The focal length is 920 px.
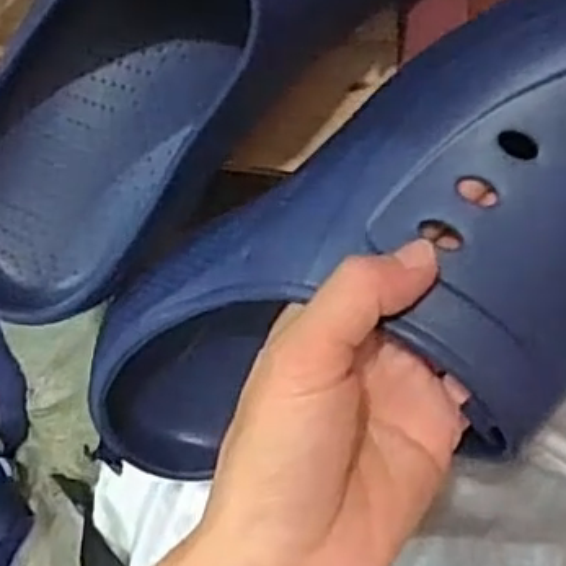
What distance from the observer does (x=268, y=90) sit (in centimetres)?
37.8

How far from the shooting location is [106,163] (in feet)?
1.236

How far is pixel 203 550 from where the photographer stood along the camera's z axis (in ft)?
0.876

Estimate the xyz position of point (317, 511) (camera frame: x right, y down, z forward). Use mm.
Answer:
(10, 62, 263)

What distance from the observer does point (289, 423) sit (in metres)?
0.259

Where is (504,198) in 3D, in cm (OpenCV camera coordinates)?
(7.2, -2.8, 29.5)

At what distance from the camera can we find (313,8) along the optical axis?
1.208 ft

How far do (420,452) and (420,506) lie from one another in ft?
0.053

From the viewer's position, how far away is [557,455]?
0.467 meters

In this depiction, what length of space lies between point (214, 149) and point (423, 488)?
16.2 centimetres

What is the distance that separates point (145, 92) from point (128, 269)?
75 mm

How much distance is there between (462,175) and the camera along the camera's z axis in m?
0.297

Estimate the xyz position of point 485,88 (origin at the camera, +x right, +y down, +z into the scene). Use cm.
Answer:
(6.7, -6.4, 29.8)

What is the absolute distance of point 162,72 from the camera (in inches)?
14.64

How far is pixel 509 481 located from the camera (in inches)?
17.42
